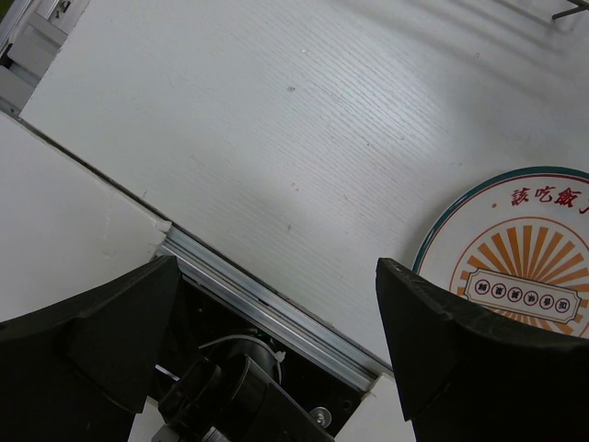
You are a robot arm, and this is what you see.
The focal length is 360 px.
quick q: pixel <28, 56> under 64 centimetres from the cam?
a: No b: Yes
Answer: b: Yes
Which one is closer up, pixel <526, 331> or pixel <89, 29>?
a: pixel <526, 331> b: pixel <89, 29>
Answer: a: pixel <526, 331>
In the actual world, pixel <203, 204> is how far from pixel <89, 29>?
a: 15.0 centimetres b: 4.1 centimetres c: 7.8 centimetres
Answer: a: 15.0 centimetres
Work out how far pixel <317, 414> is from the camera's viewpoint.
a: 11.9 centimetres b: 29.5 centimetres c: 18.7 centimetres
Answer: b: 29.5 centimetres
